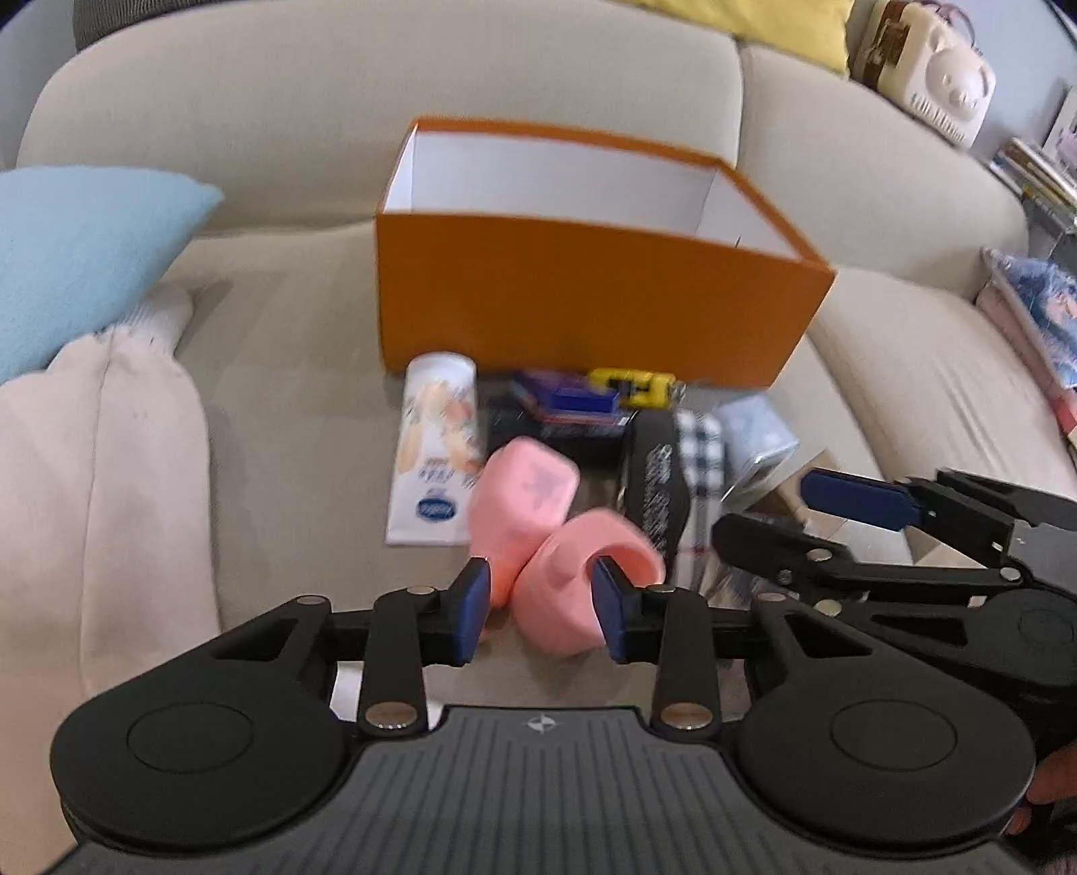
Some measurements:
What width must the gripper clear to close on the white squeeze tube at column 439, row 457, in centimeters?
4.8 centimeters.
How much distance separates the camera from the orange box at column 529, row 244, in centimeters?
24.4 centimeters.
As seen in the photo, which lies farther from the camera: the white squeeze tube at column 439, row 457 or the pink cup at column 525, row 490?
The white squeeze tube.
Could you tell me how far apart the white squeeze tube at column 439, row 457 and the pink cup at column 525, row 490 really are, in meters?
0.067 meters.
